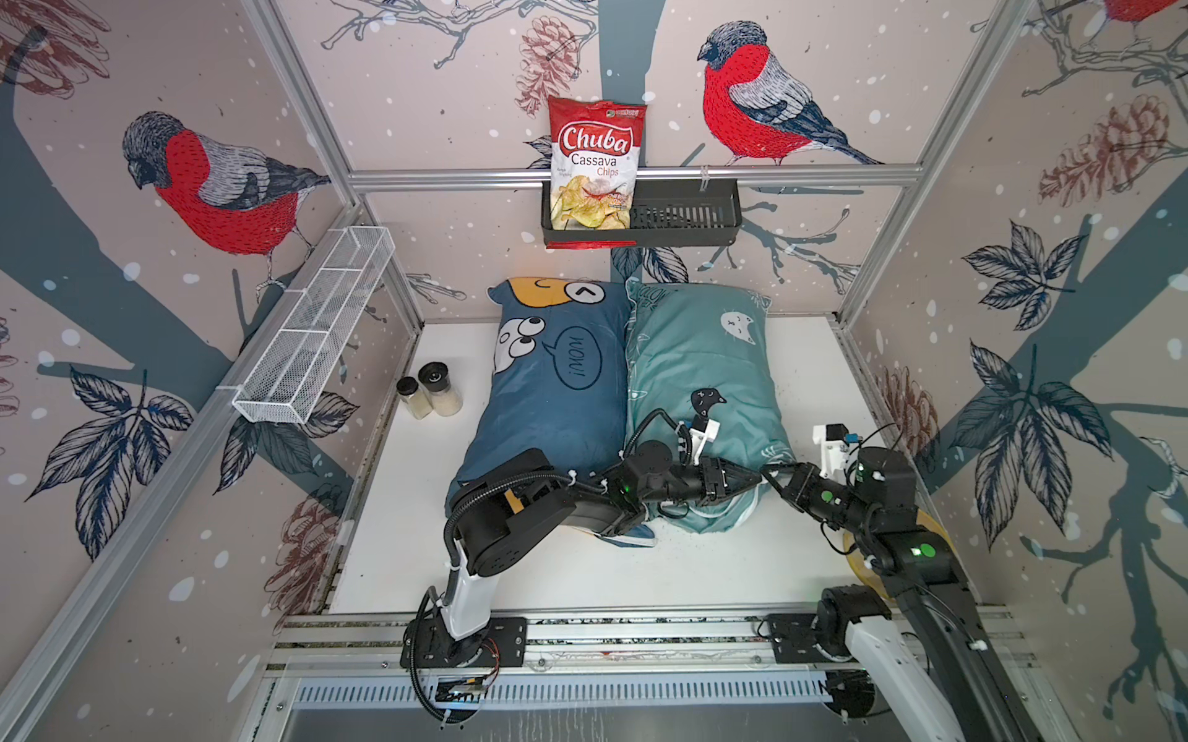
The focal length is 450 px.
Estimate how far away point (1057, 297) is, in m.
0.667
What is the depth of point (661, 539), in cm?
85.8
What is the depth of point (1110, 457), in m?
0.603
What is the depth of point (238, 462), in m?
0.693
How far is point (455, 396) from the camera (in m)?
1.034
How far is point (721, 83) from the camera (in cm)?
85.5
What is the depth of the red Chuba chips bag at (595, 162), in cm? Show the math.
Edges: (552, 162), (638, 162)
Physical size ≈ 16.7 cm
Size in the image = 638 − 552 = 86 px
Distance from the camera = focal length × physical size / size in the image = 450 × 16.7 / 86 = 87.4 cm
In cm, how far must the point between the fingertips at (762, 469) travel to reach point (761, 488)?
3.4
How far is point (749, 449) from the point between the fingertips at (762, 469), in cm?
9.1
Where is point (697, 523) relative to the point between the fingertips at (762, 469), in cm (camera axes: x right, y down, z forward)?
-9.4, 12.0, 7.7
